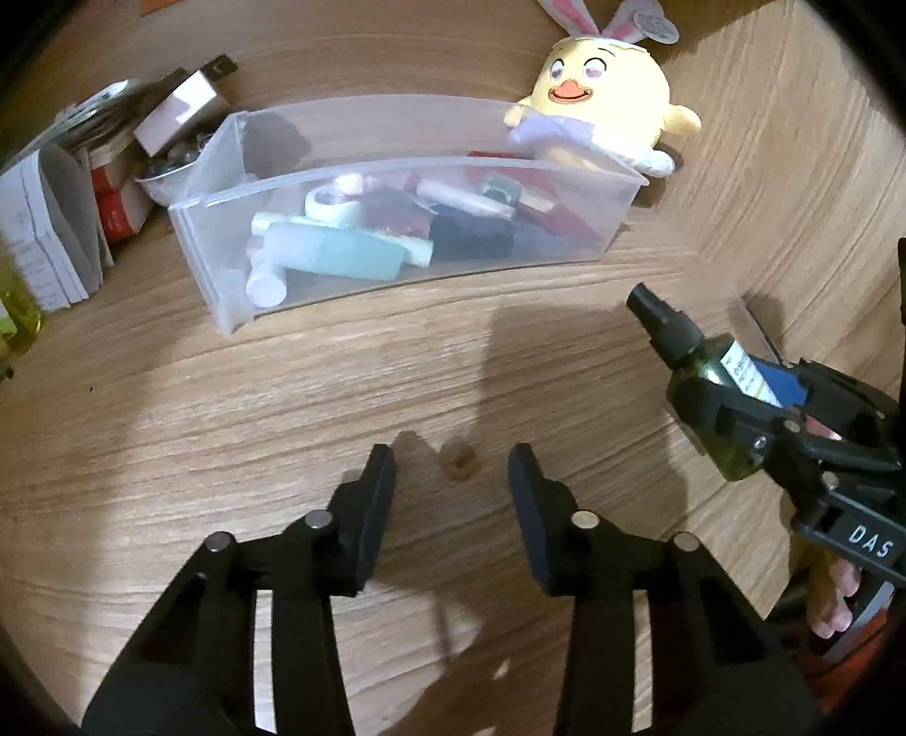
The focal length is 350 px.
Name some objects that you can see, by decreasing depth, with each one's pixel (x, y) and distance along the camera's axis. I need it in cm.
light blue tube: [315, 249], 14.4 cm
white tape roll: [324, 204], 12.6 cm
clear plastic bin: [297, 204], 11.9 cm

